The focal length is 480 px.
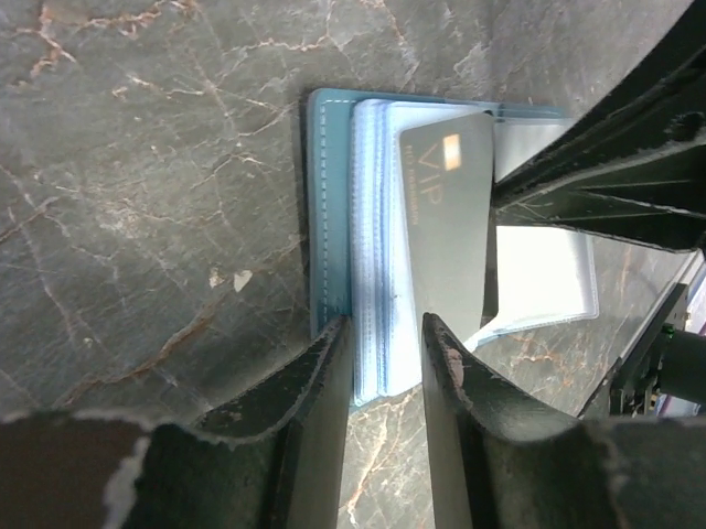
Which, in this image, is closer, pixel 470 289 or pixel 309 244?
pixel 309 244

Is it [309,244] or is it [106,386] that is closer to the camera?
[106,386]

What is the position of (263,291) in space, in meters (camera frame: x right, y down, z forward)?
(-0.025, 0.008, 0.135)

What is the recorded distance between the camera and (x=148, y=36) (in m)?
0.105

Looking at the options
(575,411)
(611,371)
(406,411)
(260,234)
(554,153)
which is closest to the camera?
(260,234)

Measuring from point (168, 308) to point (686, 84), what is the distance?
0.158 m

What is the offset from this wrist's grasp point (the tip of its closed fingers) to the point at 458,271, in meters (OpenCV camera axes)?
(0.028, -0.016, 0.022)

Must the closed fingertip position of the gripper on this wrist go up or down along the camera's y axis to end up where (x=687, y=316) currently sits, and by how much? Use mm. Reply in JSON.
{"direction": "down", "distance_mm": 39}

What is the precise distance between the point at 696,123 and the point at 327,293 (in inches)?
4.60

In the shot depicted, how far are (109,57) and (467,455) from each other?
0.101 m

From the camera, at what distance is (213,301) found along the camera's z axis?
12.5 cm

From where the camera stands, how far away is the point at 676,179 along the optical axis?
15.8cm

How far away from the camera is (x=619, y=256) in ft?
1.101

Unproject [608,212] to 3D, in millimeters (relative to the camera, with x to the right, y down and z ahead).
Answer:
(99, -20, 178)

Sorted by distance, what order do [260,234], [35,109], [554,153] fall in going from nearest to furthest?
[35,109] < [260,234] < [554,153]

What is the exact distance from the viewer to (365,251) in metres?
0.144

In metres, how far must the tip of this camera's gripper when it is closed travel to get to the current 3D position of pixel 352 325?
0.010

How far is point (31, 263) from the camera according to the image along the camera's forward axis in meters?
0.098

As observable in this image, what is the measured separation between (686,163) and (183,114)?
156 millimetres

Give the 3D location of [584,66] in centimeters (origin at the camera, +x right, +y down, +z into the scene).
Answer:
(12.5, -10.7, 24.7)

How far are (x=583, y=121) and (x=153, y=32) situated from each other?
0.438 feet

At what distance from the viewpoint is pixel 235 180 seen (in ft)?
0.407

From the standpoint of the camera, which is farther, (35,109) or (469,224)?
(469,224)

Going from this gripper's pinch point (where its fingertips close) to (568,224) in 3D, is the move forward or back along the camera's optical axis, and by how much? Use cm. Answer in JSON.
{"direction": "forward", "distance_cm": 3.4}

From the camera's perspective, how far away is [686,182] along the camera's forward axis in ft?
0.519

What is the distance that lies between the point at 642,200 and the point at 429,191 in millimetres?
78

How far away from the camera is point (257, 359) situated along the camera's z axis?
137mm
